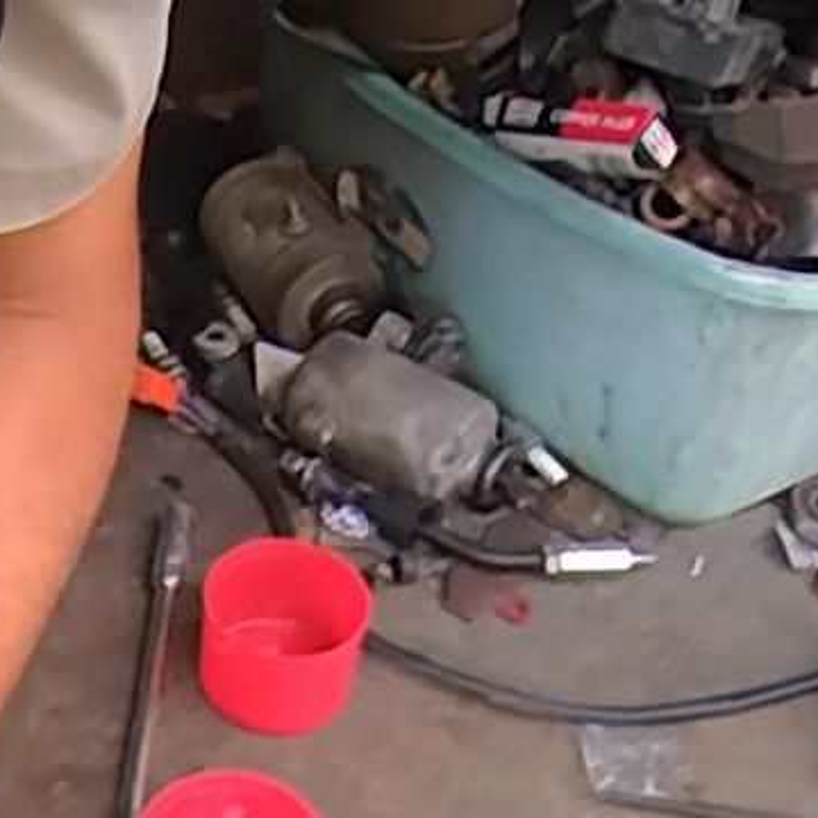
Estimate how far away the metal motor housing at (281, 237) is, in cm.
76.2
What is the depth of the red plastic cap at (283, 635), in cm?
57.8
